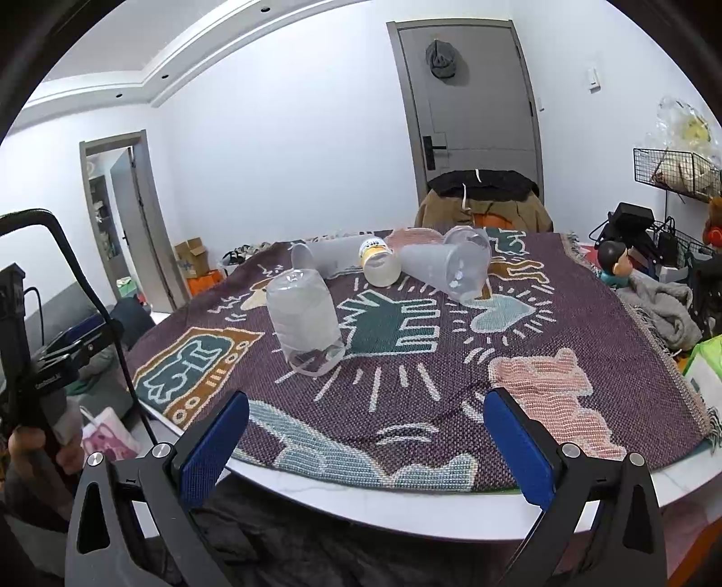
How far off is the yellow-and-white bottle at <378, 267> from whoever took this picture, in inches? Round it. 18 in
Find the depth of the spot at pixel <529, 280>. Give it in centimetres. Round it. 42 cm
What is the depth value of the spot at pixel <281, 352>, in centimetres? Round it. 35 cm
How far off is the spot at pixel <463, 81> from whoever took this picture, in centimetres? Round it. 128 cm
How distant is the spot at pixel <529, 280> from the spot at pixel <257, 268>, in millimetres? 602 mm
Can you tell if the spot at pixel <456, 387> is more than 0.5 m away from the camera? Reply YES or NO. NO
